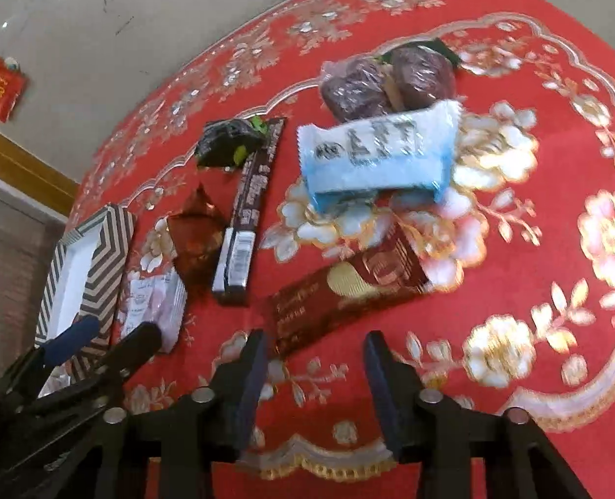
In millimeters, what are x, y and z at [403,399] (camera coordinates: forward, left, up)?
(76, -27, -43)

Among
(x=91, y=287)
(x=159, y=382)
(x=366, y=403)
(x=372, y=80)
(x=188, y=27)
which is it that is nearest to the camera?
(x=366, y=403)

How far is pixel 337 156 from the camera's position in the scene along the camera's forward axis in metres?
0.14

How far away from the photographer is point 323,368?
0.433 ft

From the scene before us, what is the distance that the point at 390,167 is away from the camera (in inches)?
5.02

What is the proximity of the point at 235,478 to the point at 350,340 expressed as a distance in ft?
0.34

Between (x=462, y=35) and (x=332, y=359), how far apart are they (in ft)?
0.82

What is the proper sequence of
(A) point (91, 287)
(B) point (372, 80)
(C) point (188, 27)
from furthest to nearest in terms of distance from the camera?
(C) point (188, 27)
(A) point (91, 287)
(B) point (372, 80)

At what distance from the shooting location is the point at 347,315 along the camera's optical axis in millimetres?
131

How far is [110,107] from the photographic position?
51.3cm

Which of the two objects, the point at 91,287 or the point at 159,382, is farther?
the point at 91,287

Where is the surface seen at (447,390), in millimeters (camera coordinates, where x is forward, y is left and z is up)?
(102, -56, -56)

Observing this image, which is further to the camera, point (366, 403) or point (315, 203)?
point (315, 203)

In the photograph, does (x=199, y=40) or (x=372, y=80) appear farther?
(x=199, y=40)

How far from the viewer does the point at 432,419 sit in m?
0.07

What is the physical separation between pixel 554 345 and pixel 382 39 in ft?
0.84

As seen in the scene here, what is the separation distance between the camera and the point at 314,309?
13.4 cm

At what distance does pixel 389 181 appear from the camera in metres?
0.13

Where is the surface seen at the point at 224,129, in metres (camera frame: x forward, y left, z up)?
(0.196, 0.059, 0.085)

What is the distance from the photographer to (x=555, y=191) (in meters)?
0.11

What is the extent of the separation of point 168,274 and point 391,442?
166 millimetres

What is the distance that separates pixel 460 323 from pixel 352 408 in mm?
59

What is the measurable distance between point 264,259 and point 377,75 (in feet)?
0.40
